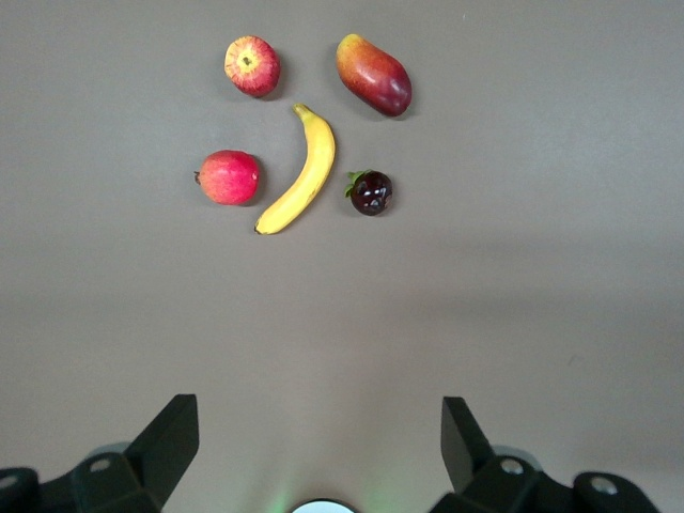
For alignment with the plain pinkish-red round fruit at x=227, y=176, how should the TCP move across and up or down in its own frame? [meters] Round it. 0.15 m to the left / 0.14 m up
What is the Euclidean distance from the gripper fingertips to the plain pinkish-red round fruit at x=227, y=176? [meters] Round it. around 0.44 m
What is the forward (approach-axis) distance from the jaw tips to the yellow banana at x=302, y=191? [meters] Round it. around 0.42 m
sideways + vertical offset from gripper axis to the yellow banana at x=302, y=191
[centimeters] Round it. 5 cm to the left / 12 cm up
